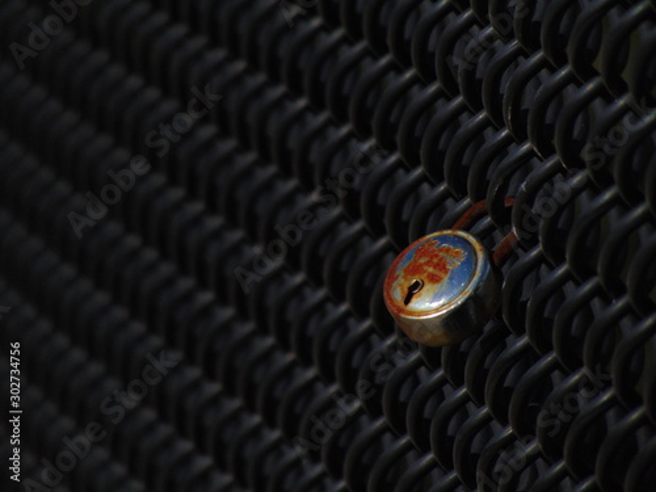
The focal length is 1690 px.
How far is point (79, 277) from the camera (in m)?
0.570
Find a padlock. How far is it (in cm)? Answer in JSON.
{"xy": [446, 284], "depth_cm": 43.6}
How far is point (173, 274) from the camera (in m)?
0.540
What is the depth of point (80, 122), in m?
0.566
